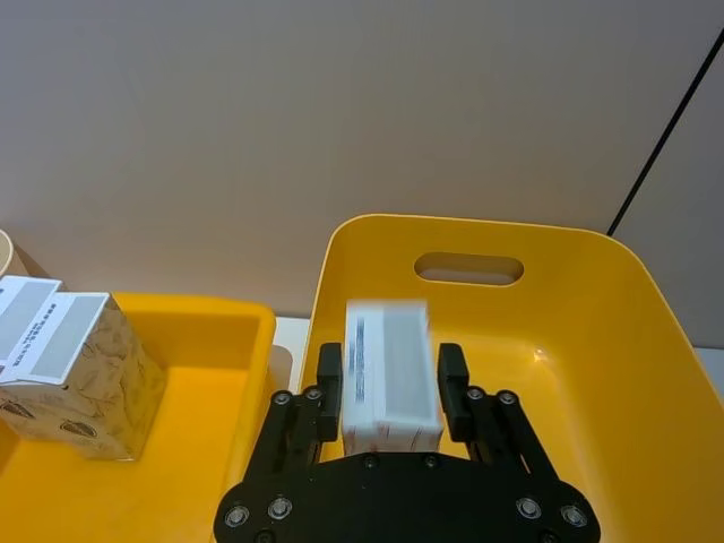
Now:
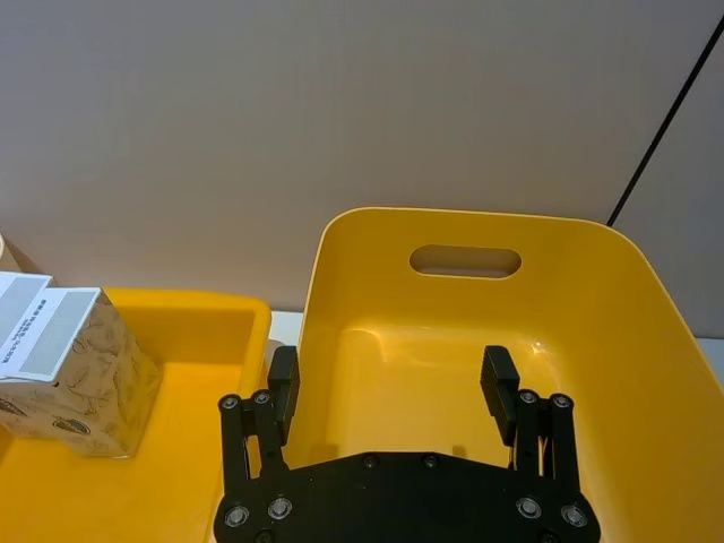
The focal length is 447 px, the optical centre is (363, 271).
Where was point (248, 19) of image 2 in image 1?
[258, 32]
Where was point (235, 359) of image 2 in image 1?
[240, 364]
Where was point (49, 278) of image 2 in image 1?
[58, 283]
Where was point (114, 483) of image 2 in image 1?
[119, 486]
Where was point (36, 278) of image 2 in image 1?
[46, 283]
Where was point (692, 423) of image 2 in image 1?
[692, 431]
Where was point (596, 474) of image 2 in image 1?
[597, 481]
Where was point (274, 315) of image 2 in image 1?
[278, 321]
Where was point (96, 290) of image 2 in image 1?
[105, 295]
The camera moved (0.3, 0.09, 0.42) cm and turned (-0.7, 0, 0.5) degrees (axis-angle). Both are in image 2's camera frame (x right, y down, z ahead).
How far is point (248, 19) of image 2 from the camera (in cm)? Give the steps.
Same point in image 1: (258, 32)
Lens distortion: small
Without the rotation = (258, 32) rotated by (0.7, 0, -0.5) degrees = (255, 26)
Parallax in x = 255 − 248 = 7 px, too small to triangulate
Depth by eye ≈ 21.9 cm
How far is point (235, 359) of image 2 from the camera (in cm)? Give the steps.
Same point in image 1: (240, 364)
Lens distortion: small
Without the rotation = (240, 364) rotated by (0.7, 0, -0.5) degrees = (241, 359)
Parallax in x = 241 − 235 = 6 px, too small to triangulate
Depth by eye ≈ 33.0 cm
